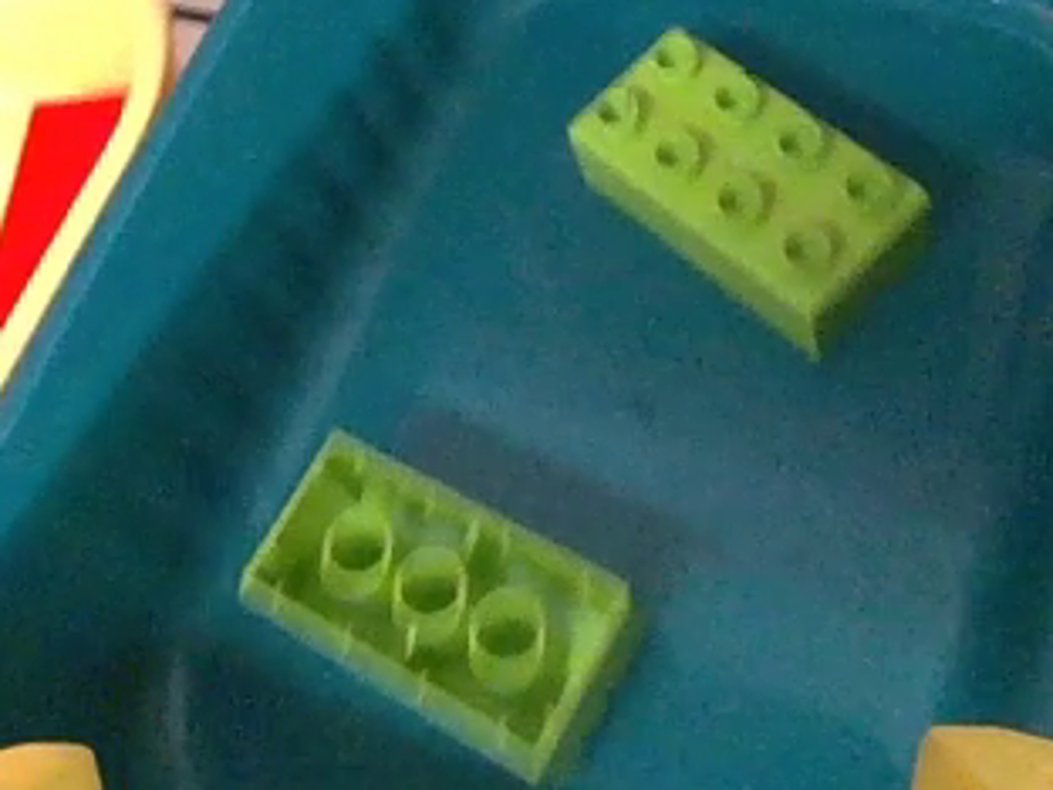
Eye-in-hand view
(1) Is the lime green lego at pixel (754, 187) too wide to go between the gripper's fingers at their full opening of 20 millimetres? True or false?
Solution: True.
(2) In which horizontal direction must the lime green lego at pixel (754, 187) be translated to be centred in the frame?
Solution: left
